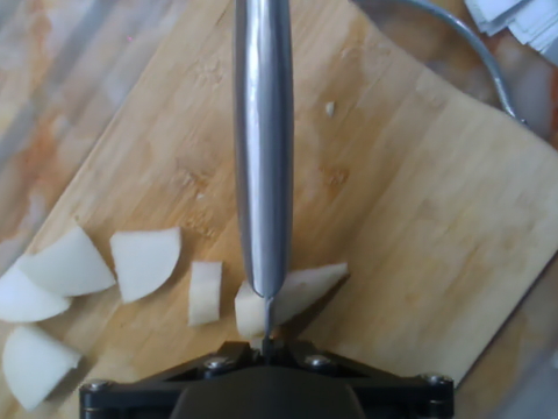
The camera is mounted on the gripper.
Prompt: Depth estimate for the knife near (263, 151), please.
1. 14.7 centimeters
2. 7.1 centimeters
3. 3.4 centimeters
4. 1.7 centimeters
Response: 1

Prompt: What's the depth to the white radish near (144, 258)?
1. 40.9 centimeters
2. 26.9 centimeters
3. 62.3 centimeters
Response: 2

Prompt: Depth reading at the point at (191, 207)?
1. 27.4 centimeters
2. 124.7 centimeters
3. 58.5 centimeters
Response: 1

